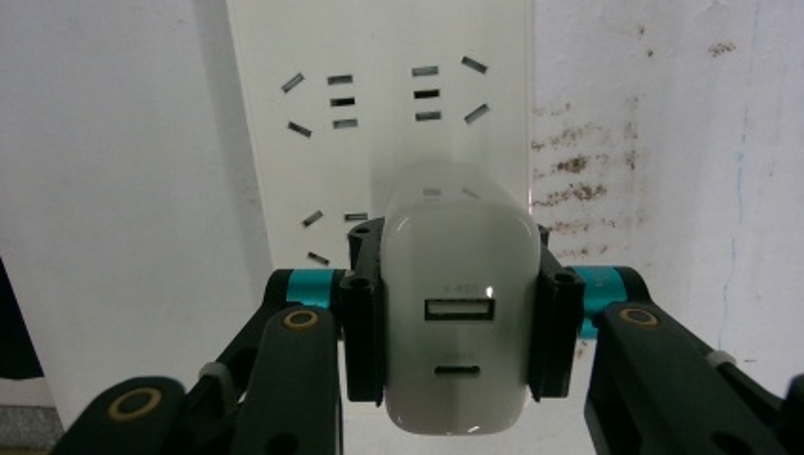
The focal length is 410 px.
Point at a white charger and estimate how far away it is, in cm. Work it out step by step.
Location: (461, 241)
Endpoints: (385, 298), (533, 298)
Size in the image = 533 - 385 = 148 px
Actual size ~ 3.0 cm
Depth = focal length * actual size / size in the image = 410 * 3.0 / 148 = 8.3 cm
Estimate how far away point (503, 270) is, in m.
0.081
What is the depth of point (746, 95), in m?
0.142
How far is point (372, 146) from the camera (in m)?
0.127
